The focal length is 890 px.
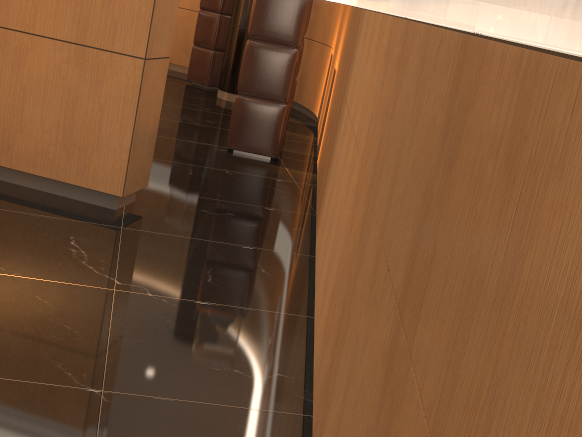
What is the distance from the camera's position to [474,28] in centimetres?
147

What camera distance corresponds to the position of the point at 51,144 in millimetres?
5262

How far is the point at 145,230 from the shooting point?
16.5 feet

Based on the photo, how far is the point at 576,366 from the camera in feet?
2.34

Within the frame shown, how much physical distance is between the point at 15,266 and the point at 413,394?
309cm

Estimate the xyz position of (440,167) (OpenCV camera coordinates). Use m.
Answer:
(0.25, -0.09, 1.51)

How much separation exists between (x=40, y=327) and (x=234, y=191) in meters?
3.04

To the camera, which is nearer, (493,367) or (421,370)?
(493,367)

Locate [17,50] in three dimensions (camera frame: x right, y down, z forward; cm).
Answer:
(-163, -100, 519)

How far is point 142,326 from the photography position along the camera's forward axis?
146 inches

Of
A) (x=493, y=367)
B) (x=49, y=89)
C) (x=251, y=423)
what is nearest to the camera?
(x=493, y=367)

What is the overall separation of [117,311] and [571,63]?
315cm

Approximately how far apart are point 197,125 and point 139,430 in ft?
20.3

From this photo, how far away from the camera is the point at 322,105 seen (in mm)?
9627

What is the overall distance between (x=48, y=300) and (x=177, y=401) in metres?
0.94

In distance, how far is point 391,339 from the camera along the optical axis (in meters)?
1.66

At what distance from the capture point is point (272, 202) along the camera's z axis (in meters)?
6.32

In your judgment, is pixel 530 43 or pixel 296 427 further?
pixel 296 427

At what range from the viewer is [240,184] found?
667cm

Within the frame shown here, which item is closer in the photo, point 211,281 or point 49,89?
point 211,281

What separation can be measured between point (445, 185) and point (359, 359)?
0.76 metres

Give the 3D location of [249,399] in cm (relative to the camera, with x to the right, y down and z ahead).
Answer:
(-15, 66, 327)

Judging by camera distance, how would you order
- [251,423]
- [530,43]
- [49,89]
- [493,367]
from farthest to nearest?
1. [49,89]
2. [251,423]
3. [530,43]
4. [493,367]
